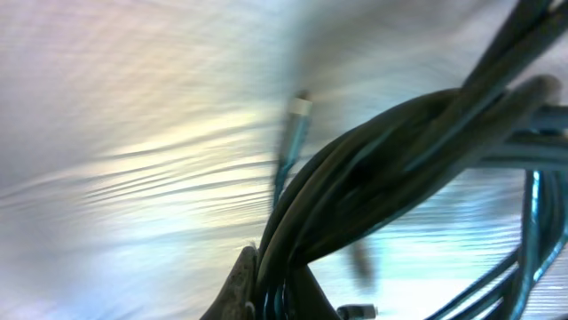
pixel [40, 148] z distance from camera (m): 0.197
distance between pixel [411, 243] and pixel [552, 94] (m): 0.091
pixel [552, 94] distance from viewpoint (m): 0.097
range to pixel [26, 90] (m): 0.171
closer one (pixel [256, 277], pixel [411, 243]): pixel [256, 277]
